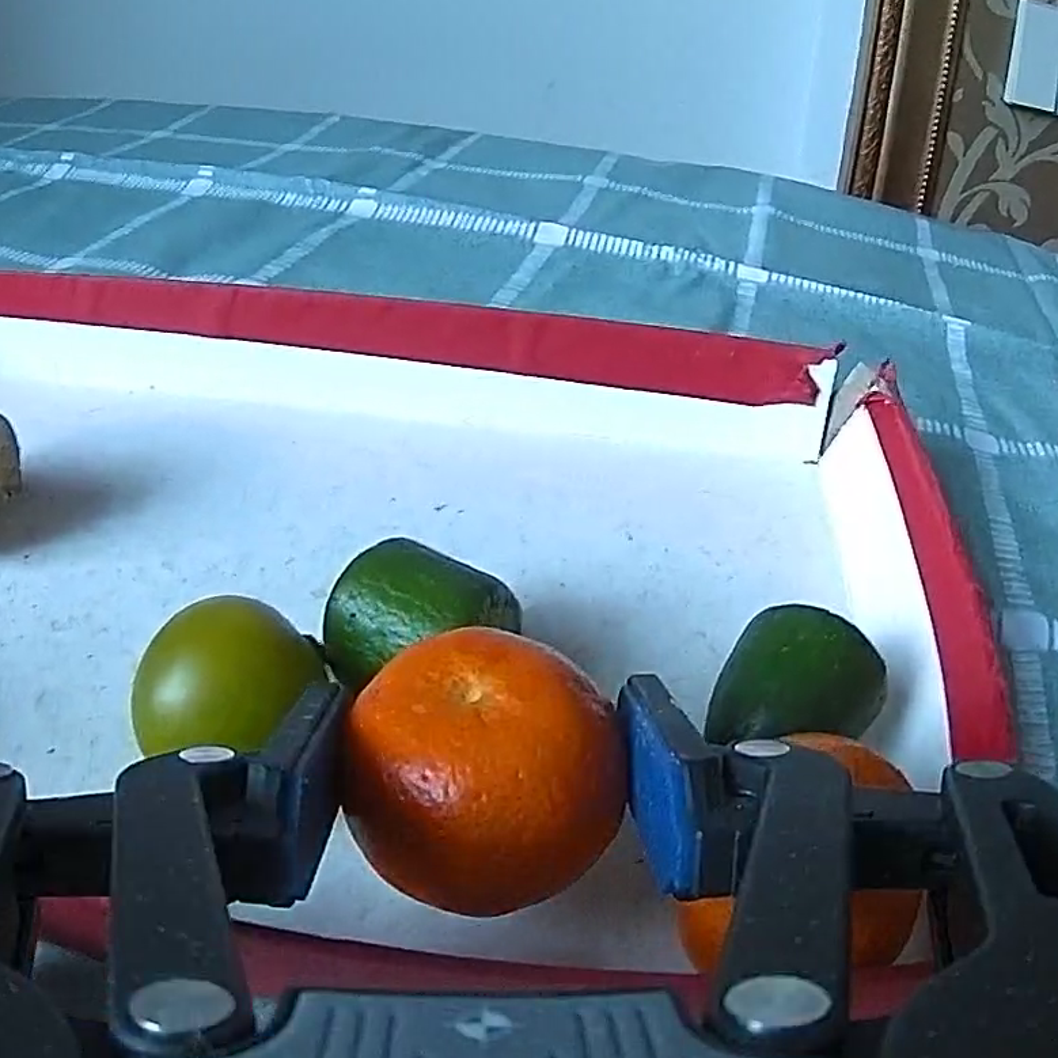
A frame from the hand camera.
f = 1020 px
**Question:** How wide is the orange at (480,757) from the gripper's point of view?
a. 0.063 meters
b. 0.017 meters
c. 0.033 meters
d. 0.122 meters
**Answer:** c

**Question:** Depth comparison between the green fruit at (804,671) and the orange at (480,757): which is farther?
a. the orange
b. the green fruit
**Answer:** b

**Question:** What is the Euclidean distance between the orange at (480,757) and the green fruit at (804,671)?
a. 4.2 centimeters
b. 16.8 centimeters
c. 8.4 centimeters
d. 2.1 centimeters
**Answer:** c

